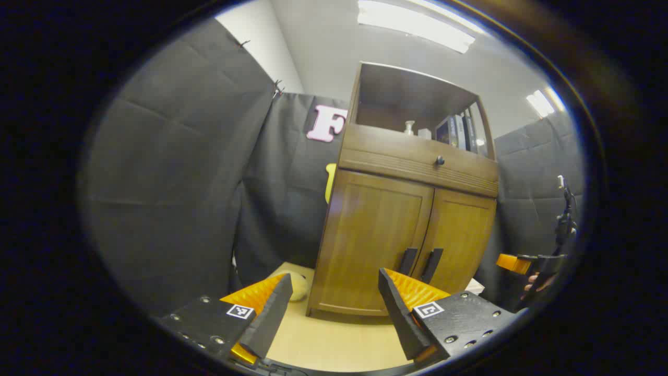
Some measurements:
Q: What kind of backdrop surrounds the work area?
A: Black fabric curtains
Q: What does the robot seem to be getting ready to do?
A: Possibly open the cabinet
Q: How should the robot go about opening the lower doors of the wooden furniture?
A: Grip a black handle and pull gently
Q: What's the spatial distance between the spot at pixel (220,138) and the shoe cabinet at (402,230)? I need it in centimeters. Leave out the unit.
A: 95.9
